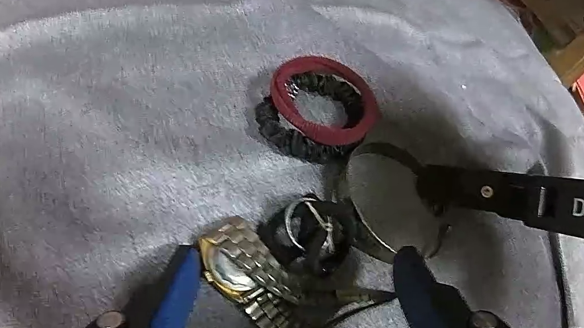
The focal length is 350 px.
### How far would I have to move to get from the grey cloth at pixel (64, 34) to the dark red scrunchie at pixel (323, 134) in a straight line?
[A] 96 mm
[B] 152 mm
[B]

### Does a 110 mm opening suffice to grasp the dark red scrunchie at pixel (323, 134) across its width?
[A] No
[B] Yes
[B]

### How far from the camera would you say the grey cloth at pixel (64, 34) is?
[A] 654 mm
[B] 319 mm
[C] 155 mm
[C]

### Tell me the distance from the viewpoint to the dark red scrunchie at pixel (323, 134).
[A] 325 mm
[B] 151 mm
[B]

